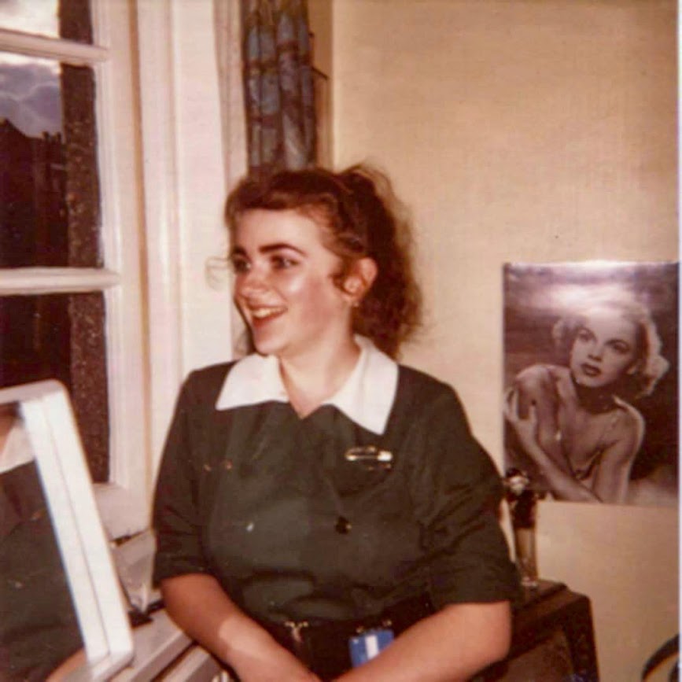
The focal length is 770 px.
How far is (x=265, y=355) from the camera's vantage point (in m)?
1.27

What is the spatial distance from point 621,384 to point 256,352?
108cm

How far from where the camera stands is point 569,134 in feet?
6.42

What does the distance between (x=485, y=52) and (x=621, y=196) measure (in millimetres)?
513

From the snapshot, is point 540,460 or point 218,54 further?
point 540,460

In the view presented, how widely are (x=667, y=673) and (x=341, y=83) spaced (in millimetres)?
1741

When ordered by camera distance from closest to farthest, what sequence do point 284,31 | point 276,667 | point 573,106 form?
point 276,667
point 284,31
point 573,106

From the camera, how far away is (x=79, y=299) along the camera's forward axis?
150cm

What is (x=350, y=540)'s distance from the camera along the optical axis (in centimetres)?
114

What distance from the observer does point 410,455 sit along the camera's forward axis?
1.16 m

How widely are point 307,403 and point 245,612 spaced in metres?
0.34

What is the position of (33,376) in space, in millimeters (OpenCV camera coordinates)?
(-563, 65, 1403)

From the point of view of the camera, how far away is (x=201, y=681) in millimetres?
1327

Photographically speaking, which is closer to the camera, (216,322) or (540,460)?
(216,322)

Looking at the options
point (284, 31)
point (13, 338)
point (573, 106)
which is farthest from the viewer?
point (573, 106)

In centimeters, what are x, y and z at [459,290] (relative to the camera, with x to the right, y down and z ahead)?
(32, -14, 207)

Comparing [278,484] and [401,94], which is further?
[401,94]

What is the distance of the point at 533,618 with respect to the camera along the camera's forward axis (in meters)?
1.71

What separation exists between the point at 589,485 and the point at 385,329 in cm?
90

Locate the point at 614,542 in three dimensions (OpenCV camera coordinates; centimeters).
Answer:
(72, 53, 202)

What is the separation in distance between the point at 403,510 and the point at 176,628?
47cm

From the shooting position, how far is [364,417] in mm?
1195

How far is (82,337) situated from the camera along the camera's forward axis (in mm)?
1509
